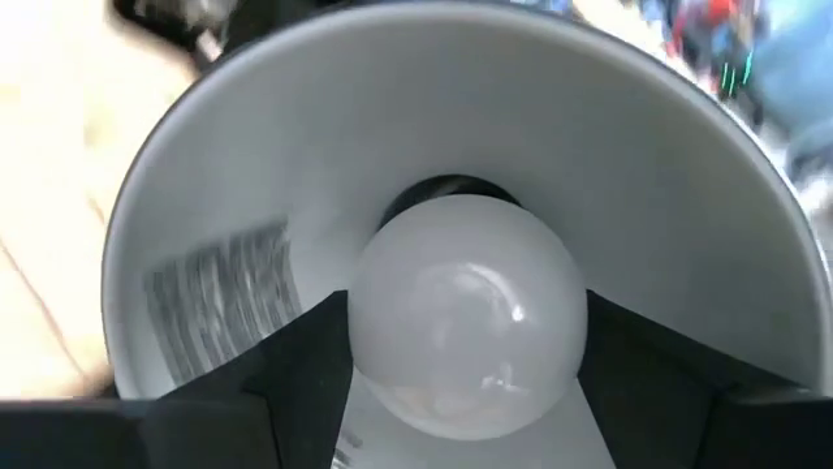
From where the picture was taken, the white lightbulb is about 8cm away.
